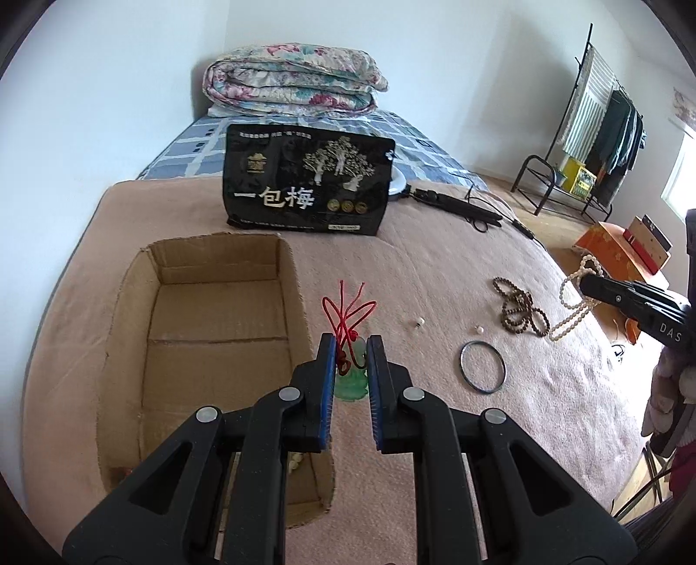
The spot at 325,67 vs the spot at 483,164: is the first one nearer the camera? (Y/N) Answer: Y.
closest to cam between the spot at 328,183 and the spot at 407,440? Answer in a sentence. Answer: It looks like the spot at 407,440 is nearer.
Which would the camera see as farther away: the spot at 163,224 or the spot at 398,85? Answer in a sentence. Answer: The spot at 398,85 is deeper.
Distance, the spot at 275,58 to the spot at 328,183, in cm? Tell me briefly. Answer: Best guess: 79.3 centimetres.
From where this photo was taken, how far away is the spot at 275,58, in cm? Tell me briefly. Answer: Around 72.2 centimetres.
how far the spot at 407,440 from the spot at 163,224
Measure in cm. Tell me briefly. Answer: Approximately 43.9 centimetres.
